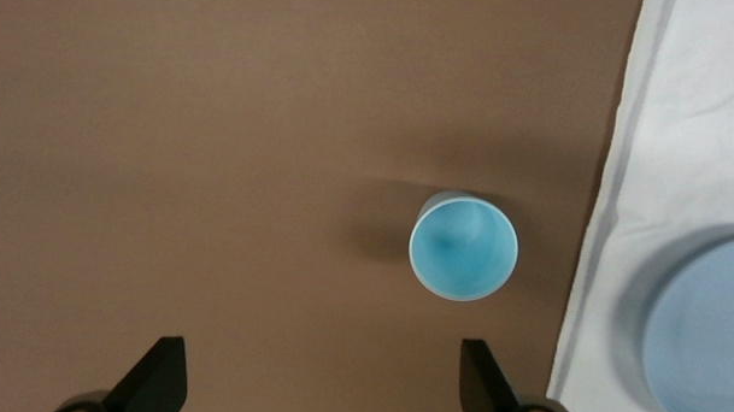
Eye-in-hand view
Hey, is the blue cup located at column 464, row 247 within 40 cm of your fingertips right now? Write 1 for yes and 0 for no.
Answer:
1
